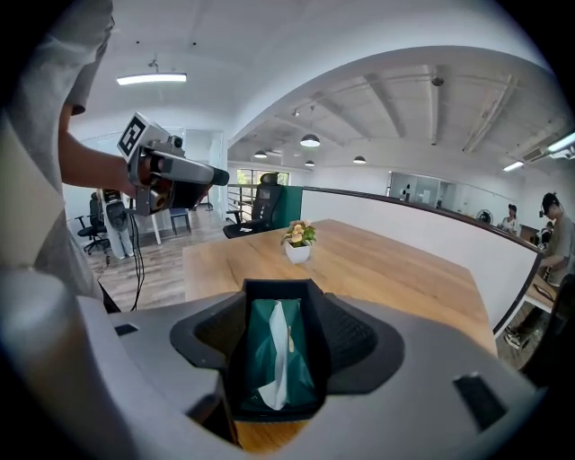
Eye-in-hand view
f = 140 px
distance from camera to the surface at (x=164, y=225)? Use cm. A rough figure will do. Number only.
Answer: 238
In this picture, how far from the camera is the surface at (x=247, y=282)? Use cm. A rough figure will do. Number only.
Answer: 23
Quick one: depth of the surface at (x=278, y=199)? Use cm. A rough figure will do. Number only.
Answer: 159
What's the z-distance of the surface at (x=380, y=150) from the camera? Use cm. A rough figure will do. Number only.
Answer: 442
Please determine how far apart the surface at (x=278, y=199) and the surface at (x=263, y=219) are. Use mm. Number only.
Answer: 302
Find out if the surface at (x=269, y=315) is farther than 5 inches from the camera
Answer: yes
